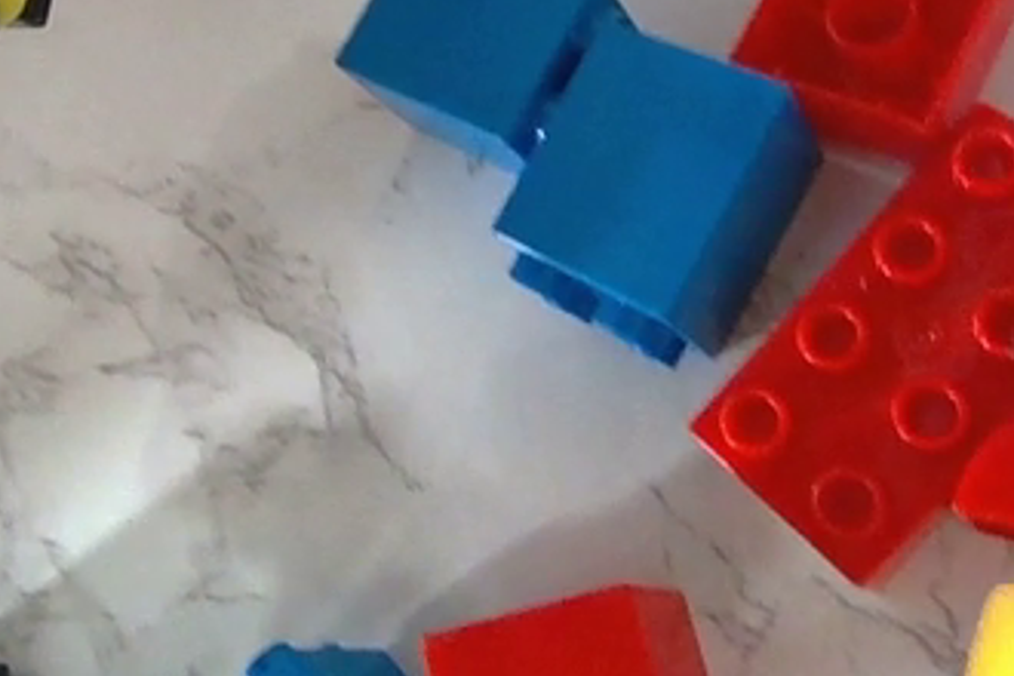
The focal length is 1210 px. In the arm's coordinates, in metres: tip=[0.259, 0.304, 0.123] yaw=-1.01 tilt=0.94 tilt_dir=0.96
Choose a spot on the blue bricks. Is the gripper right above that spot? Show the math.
Blue bricks: at (652, 179)
Spot straight below the gripper: (669, 669)
Gap right in the picture ≈ 0.005 m
Gap up in the picture ≈ 0.066 m
Picture right, in the arm's axes = (cos(yaw), sin(yaw)) = (cos(-1.01), sin(-1.01)) = (0.532, -0.847)
Picture up, in the arm's axes = (-sin(yaw), cos(yaw)) = (0.847, 0.532)
Move = gap right * picture right + gap up * picture up = 0.005 * (0.532, -0.847) + 0.066 * (0.847, 0.532) = (0.059, 0.031) m
Target = tip + move = (0.259, 0.304) + (0.059, 0.031) = (0.318, 0.335) m
Length of the move = sqrt(0.059^2 + 0.031^2) = 0.067 m
Lined up (within 0.02 m)? 0.067 >= 0.02, so no
